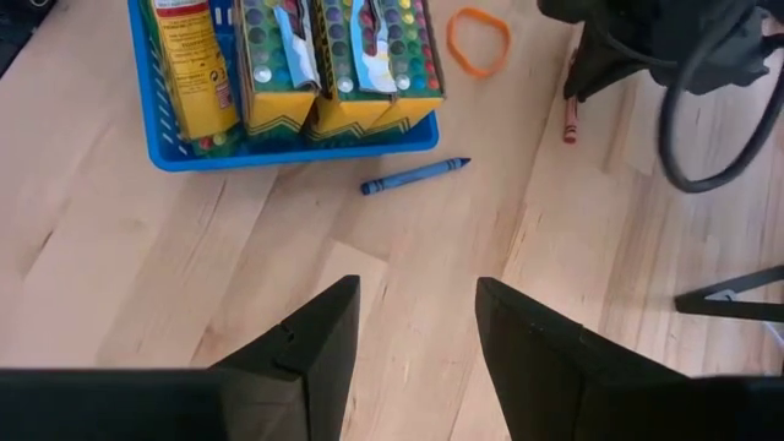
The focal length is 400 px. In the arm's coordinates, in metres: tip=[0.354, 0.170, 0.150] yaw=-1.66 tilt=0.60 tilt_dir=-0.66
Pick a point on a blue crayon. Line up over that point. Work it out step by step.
Blue crayon: pixel (415, 174)
Where the gripper would land: (318, 283)
Error right in the image ~ 0.069 m
Error up in the image ~ 0.079 m
Image right, in the arm's axes = (cos(yaw), sin(yaw)) = (cos(-1.66), sin(-1.66)) = (-0.089, -0.996)
Image up, in the arm's axes = (-sin(yaw), cos(yaw)) = (0.996, -0.089)
Move = error right * image right + error up * image up = 0.069 * (-0.089, -0.996) + 0.079 * (0.996, -0.089) = (0.073, -0.076) m
Target = tip + move = (0.354, 0.170) + (0.073, -0.076) = (0.427, 0.094) m
Length of the move = sqrt(0.073**2 + (-0.076)**2) = 0.105 m
Lined up before the move (within 0.02 m)? 0.105 >= 0.02, so no
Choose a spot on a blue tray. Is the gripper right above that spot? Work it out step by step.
Blue tray: pixel (165, 152)
Where the gripper would land: (318, 283)
Error right in the image ~ -0.086 m
Error up in the image ~ 0.065 m
Image right, in the arm's axes = (cos(yaw), sin(yaw)) = (cos(-1.66), sin(-1.66)) = (-0.089, -0.996)
Image up, in the arm's axes = (-sin(yaw), cos(yaw)) = (0.996, -0.089)
Move = error right * image right + error up * image up = -0.086 * (-0.089, -0.996) + 0.065 * (0.996, -0.089) = (0.072, 0.080) m
Target = tip + move = (0.354, 0.170) + (0.072, 0.080) = (0.426, 0.250) m
Length of the move = sqrt(0.072**2 + 0.080**2) = 0.108 m
Lined up (within 0.02 m)? 0.108 >= 0.02, so no
